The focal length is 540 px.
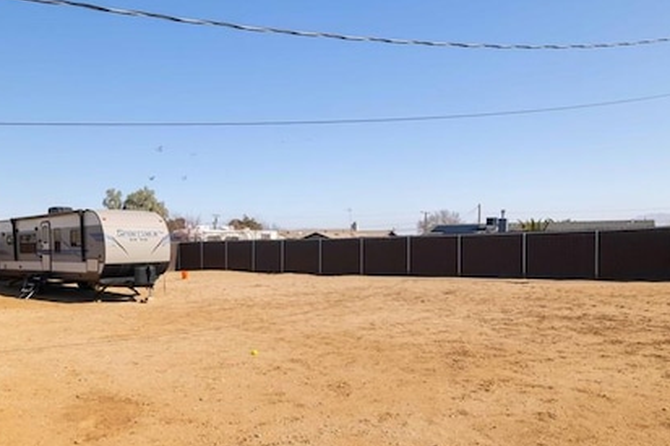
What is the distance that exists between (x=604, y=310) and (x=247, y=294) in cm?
1066

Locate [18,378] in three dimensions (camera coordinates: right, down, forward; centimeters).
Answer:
(-408, 201, 652)

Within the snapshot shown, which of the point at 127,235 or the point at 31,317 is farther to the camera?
the point at 127,235

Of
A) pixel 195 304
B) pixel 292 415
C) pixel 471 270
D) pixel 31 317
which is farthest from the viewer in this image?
pixel 471 270

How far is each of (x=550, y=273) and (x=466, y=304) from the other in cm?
888

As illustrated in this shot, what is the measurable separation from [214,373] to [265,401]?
4.85 ft

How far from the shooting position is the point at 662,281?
64.4 ft

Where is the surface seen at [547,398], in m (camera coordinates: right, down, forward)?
(2.27, 1.90, 5.89)

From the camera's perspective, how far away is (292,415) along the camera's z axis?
5231mm

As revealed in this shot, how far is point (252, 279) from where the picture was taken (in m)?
25.0

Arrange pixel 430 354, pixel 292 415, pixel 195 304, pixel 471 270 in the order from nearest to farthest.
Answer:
pixel 292 415
pixel 430 354
pixel 195 304
pixel 471 270

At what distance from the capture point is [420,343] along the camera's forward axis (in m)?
9.16

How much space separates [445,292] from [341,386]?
39.5ft

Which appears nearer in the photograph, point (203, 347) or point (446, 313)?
point (203, 347)

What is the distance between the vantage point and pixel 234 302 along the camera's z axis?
15702 mm

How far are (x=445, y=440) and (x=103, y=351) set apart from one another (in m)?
6.05

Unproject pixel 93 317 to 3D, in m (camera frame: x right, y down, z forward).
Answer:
(-5.93, 2.32, 12.63)

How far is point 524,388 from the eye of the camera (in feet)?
20.6

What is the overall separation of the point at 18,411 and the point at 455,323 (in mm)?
8431

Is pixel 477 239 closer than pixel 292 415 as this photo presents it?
No

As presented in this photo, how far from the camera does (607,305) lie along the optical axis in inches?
539

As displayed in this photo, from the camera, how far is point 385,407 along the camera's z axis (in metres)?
5.51

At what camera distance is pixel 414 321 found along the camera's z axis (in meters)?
11.6
